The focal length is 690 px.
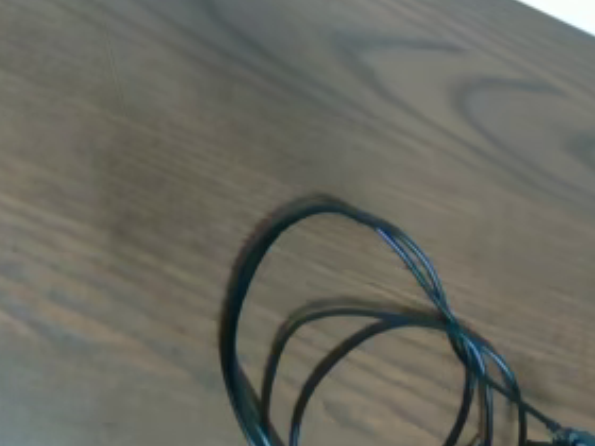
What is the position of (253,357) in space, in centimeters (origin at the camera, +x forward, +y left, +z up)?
(40.5, 2.6, -7.9)

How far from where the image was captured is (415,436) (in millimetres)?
429

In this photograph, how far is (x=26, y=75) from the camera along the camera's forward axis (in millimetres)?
399

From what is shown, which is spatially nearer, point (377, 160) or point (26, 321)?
point (26, 321)

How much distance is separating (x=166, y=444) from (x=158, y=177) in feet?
0.508

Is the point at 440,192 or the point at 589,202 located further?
the point at 589,202

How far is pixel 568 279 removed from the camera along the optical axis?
0.504 meters

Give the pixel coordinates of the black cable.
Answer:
[379, 376]

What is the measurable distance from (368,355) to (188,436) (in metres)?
0.123

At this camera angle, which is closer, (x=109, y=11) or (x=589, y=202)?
(x=109, y=11)

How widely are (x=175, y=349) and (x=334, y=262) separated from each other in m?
0.116

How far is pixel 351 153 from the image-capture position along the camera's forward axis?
46.7 cm

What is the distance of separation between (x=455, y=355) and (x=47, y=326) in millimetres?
255

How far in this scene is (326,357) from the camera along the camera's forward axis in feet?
1.380

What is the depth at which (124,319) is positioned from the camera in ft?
1.254

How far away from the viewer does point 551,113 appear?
0.541 m

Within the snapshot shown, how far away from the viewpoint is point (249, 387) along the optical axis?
0.398m

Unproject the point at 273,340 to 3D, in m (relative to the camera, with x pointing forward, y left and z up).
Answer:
(0.412, 0.015, -0.070)
